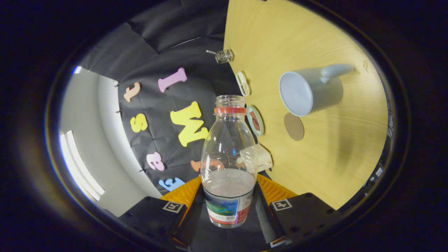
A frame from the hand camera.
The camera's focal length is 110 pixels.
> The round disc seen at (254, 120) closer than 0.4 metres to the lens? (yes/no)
No
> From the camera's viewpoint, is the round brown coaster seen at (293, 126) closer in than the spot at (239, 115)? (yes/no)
No
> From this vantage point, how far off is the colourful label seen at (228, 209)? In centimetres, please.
Roughly 9.3 centimetres from the viewpoint.
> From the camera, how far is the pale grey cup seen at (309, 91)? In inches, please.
Roughly 4.3 inches from the viewpoint.
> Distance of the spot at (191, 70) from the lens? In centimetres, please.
83.3 centimetres or so.
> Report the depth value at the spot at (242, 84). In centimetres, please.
The depth is 64.0 centimetres.
